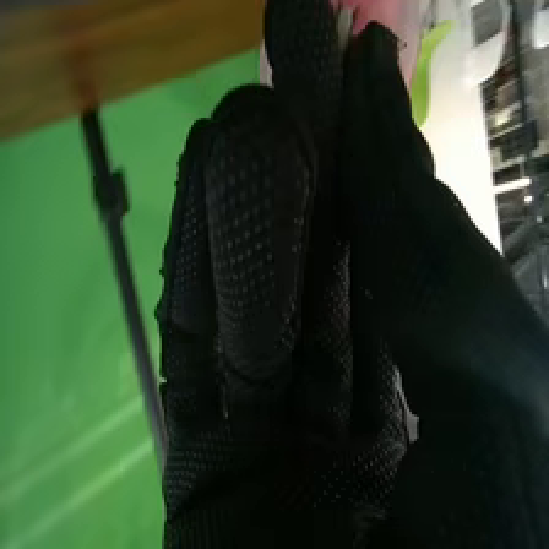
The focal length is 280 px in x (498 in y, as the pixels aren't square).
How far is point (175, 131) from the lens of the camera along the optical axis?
43.31 inches

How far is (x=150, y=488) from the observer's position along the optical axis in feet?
3.792

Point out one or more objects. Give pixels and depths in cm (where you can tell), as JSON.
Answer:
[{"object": "light green leaf", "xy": [430, 67], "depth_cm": 255.6}, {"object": "pink flower", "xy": [383, 13]}]

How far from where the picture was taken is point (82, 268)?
3.354 ft

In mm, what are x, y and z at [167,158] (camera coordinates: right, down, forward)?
(-434, -256, 1095)

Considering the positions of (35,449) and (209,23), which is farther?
(35,449)

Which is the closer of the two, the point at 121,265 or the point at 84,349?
the point at 121,265

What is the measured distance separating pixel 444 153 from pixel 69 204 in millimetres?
2950

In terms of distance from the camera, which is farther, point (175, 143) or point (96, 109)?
point (175, 143)

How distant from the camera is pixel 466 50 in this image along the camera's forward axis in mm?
2161

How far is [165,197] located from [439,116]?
259.9 centimetres

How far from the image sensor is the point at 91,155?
32.6cm

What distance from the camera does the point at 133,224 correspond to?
1058 millimetres

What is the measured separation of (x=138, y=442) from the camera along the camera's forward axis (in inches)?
44.49

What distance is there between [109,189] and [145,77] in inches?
3.45

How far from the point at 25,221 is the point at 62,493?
57.9 cm

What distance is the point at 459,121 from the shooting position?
2.704 metres

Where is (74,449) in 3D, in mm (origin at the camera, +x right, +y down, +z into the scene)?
(-770, 379, 1044)
